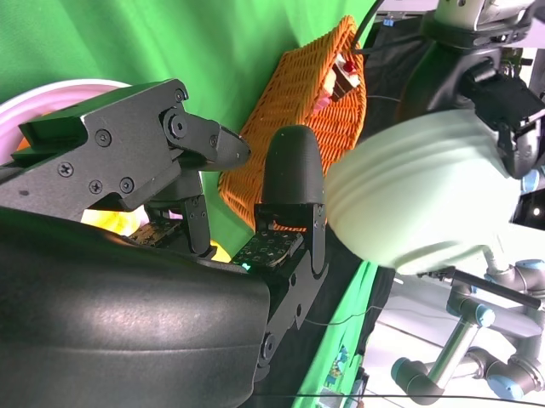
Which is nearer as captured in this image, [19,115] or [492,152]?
[19,115]

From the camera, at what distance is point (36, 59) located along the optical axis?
0.187m

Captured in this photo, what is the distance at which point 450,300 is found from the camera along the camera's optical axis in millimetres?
1345

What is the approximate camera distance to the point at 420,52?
105.1cm

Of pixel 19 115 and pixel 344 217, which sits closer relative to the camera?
pixel 19 115

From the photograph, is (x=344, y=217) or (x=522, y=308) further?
(x=522, y=308)

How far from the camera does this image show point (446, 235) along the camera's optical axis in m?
0.306

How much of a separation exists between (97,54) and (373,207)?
0.827ft

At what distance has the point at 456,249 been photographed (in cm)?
32.1

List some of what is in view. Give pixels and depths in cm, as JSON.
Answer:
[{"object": "bowl", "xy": [417, 205], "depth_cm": 29.1}]

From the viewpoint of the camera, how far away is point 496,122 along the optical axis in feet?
0.852

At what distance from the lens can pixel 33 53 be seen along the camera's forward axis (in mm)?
185

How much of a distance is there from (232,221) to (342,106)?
26.5cm

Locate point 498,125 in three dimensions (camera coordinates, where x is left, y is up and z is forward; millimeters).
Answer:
(-175, 62, 260)

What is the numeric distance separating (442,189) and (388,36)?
1013 millimetres

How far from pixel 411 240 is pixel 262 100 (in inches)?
9.18

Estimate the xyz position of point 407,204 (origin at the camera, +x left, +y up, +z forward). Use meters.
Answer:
(-0.115, -0.001, 0.294)

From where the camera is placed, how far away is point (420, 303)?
153.3 centimetres
